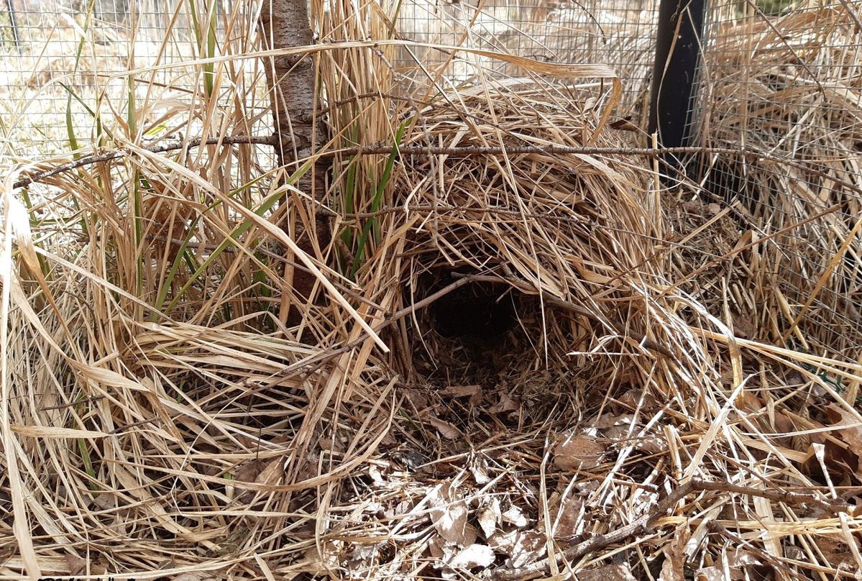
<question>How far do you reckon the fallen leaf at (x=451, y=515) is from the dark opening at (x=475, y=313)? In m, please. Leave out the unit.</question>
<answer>0.483</answer>
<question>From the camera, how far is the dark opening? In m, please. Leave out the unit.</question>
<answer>1.313</answer>
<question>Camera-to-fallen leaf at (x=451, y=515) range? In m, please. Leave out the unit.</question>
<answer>0.874</answer>
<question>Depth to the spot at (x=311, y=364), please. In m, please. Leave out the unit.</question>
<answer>0.921</answer>
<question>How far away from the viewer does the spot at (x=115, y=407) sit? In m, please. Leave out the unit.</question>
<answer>0.910</answer>
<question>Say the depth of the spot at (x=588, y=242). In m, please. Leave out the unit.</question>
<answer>1.058</answer>
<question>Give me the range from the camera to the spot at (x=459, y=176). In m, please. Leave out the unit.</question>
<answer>1.046</answer>
